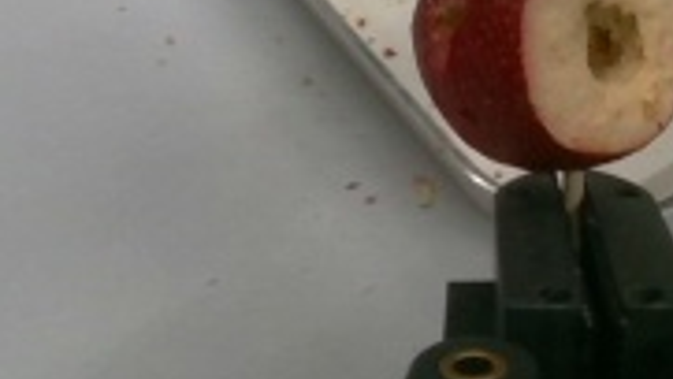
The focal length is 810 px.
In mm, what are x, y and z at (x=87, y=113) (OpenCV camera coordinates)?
(-48, -15, 171)

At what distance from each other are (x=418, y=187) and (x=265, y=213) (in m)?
0.030

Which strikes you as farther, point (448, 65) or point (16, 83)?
point (16, 83)

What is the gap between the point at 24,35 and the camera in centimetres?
18.2

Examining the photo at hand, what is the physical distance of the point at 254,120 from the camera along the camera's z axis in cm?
17.1

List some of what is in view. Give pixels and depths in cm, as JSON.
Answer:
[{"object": "skewer", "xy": [570, 191], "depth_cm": 9.6}]

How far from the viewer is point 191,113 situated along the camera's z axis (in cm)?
17.2

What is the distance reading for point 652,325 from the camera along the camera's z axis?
0.071m

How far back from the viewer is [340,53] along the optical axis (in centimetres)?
18.2

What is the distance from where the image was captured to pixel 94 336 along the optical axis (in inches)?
5.67

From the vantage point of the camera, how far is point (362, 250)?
0.504 feet

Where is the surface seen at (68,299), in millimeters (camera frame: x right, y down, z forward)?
(-45, 19, 148)

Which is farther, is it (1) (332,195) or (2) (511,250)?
(1) (332,195)

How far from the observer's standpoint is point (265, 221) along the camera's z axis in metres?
0.157

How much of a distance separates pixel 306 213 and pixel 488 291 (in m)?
0.074

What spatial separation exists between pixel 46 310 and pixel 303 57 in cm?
7.3

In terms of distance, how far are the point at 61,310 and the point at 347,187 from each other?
5.5 cm
